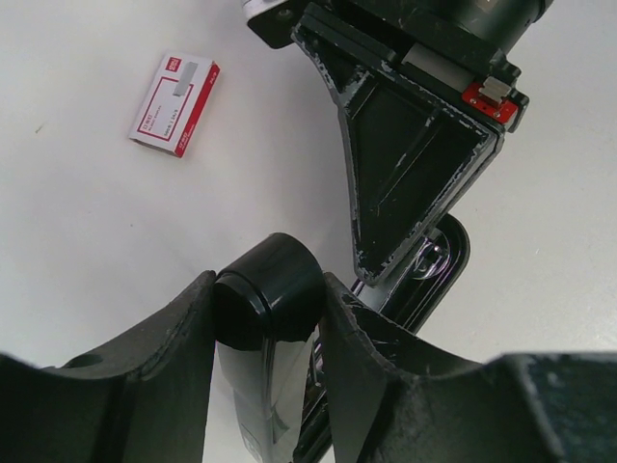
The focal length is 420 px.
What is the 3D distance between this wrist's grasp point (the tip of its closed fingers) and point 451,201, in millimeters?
90

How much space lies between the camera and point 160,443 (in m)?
0.068

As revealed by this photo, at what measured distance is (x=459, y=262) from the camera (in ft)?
0.696

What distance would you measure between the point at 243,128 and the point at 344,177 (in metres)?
0.076

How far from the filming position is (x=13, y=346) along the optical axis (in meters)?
0.272

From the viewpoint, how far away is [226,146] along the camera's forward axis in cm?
27.6

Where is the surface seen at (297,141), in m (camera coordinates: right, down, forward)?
(-0.008, -0.058, 0.270)

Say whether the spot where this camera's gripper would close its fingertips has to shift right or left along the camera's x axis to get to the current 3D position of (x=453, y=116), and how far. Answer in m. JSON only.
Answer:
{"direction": "right", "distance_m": 0.070}

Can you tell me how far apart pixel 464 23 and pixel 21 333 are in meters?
0.320

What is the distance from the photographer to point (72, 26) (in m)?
0.311

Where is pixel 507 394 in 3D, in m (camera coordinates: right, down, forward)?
(0.017, 0.014, 0.037)

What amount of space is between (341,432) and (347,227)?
6.58 inches

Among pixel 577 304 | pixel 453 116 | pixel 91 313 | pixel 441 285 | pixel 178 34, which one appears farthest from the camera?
pixel 178 34

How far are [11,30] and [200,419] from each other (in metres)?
0.373

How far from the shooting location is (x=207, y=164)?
275mm

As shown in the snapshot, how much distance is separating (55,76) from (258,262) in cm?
28.8

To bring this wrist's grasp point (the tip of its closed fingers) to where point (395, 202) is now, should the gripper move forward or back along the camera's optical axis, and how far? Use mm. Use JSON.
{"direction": "forward", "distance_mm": 33}

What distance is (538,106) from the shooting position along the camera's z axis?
25.4 cm

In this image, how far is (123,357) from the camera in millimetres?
72

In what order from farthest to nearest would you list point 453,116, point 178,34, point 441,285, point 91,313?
1. point 178,34
2. point 91,313
3. point 441,285
4. point 453,116

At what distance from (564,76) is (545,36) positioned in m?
0.029

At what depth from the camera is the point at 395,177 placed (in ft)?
0.590

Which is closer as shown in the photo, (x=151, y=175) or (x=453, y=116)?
(x=453, y=116)

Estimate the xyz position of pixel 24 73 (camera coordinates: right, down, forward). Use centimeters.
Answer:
(-22.5, -12.5, 31.0)

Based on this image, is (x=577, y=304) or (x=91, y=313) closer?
(x=577, y=304)

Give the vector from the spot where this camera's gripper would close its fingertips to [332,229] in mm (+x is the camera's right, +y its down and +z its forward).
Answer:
(29, -20, 108)

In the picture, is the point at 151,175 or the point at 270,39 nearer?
the point at 270,39
